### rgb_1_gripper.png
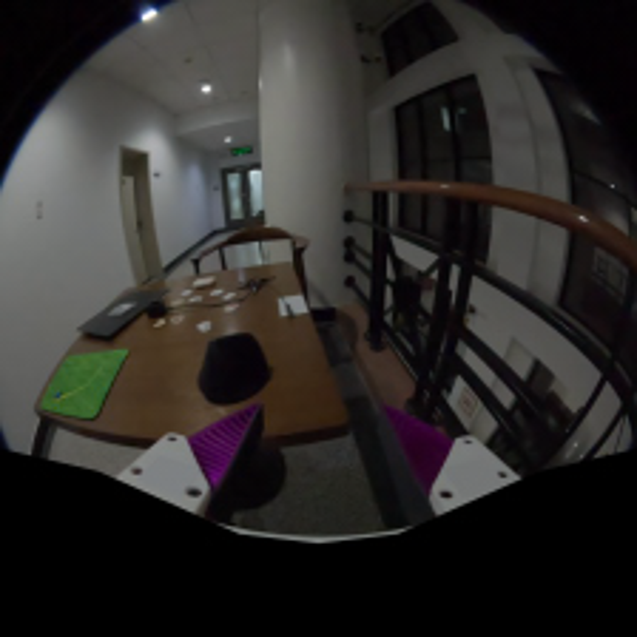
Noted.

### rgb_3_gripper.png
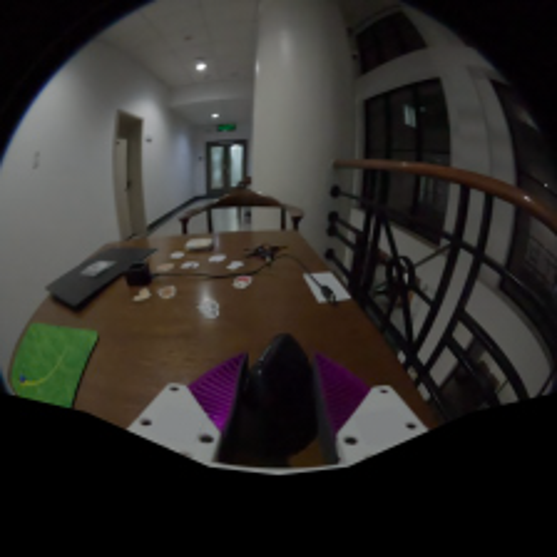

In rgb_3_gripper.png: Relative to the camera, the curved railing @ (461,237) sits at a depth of 467 mm.
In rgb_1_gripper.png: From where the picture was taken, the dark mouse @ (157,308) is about 545 mm away.
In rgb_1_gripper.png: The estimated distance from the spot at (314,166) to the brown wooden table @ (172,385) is 1531 mm.
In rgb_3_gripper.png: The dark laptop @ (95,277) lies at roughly 359 mm from the camera.
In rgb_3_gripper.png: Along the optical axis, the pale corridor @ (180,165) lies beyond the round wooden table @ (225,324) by 4237 mm.
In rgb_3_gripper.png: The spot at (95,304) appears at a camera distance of 296 mm.
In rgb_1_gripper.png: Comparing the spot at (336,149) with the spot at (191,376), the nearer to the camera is the spot at (191,376).
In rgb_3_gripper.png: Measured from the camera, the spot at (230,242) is 595 mm away.
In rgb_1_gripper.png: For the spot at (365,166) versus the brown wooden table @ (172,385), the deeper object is the spot at (365,166).
